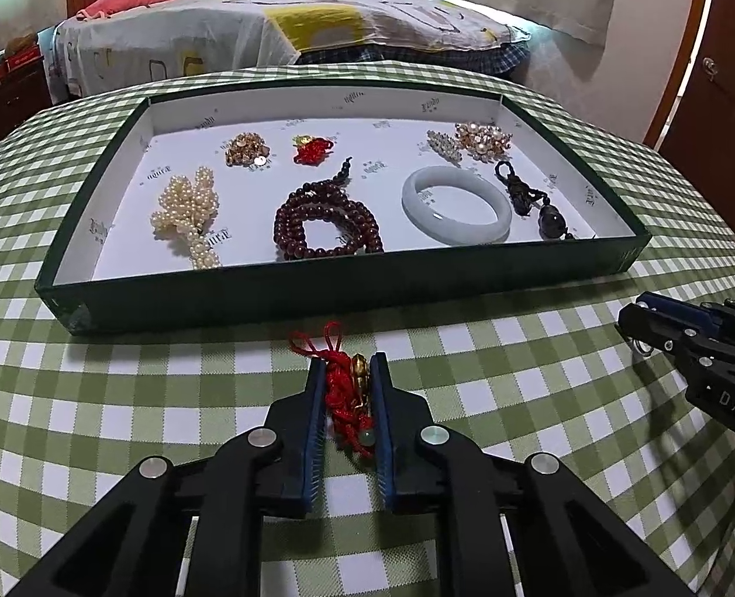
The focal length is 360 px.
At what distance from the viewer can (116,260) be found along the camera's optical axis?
15.5cm

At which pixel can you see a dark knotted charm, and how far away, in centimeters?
(526, 198), 22.4 centimeters

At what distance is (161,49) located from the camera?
0.569 metres

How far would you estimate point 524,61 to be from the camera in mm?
1336

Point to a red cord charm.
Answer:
(345, 396)

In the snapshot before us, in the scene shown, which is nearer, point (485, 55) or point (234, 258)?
point (234, 258)

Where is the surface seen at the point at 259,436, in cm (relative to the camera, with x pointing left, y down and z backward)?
(2.4, 3.2, -7.5)

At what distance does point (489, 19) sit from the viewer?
1133 millimetres

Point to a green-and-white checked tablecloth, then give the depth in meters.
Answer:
(549,373), 0.149 meters

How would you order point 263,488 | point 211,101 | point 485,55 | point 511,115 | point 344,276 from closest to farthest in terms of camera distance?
point 263,488, point 344,276, point 211,101, point 511,115, point 485,55

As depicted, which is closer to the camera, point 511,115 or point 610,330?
point 610,330

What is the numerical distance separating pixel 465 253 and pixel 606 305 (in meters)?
0.115

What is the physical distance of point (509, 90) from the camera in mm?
499

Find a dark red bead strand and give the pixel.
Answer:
(327, 227)

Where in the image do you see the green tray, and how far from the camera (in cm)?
(345,291), 14.2 cm

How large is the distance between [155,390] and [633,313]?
9.20 inches

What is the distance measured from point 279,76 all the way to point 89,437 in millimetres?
445

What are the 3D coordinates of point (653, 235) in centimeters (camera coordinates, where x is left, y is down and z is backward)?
(-26.4, -5.2, -24.8)

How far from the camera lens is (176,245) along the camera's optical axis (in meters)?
0.167

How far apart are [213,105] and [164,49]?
60.3 cm

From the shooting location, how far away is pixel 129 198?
0.187 metres

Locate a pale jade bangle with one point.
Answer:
[456,207]

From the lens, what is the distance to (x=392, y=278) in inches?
5.58
